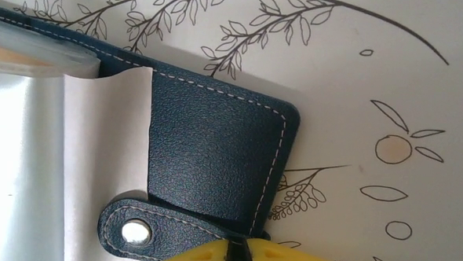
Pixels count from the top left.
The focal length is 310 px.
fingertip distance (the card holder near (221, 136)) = 36 mm.
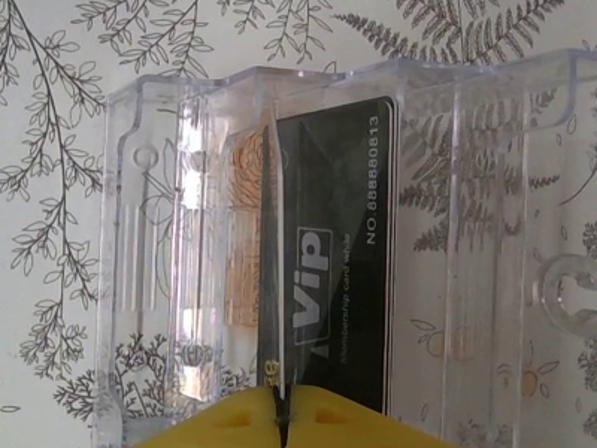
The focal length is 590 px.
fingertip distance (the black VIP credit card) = 59 mm.
